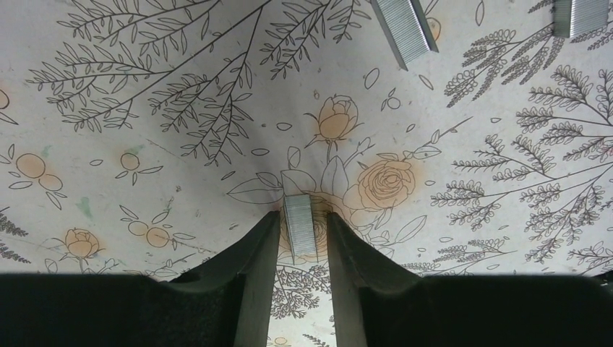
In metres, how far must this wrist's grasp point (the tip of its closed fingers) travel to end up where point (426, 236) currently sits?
0.065

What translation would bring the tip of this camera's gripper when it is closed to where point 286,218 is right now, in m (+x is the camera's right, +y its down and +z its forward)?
(-0.008, 0.001, 0.000)

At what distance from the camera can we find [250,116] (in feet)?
0.416

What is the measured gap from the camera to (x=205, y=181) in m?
0.140

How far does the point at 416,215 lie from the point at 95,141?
14.8cm

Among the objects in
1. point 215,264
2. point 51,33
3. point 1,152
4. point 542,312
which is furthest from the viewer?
point 1,152

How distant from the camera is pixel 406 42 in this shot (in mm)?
114

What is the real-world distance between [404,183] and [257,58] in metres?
0.084

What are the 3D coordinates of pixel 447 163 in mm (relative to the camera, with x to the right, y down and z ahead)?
(63, -6, 139)

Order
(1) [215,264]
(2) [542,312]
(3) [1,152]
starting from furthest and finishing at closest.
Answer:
(3) [1,152]
(1) [215,264]
(2) [542,312]

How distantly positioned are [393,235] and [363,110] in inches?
2.68

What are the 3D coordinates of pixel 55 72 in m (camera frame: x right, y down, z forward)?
(-0.096, -0.039, 0.117)

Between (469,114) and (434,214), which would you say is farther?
(434,214)

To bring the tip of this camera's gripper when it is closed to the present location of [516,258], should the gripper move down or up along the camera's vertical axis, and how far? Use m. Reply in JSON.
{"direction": "down", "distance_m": 0.026}

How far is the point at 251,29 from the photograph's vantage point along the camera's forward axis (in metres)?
0.111

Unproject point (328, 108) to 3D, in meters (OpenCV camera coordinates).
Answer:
(0.008, -0.028, 0.126)

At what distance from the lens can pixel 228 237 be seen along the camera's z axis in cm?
15.6

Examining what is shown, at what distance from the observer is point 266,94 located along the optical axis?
0.402ft

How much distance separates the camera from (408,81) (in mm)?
122

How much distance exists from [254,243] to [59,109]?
3.89 inches

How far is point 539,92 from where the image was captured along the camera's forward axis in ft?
0.410

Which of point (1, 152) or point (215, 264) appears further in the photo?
point (1, 152)

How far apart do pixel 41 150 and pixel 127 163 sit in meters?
0.035

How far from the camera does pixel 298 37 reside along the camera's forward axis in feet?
0.371

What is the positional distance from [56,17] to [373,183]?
0.137 meters

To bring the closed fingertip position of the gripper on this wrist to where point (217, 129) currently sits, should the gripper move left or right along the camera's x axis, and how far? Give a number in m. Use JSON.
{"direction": "left", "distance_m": 0.036}
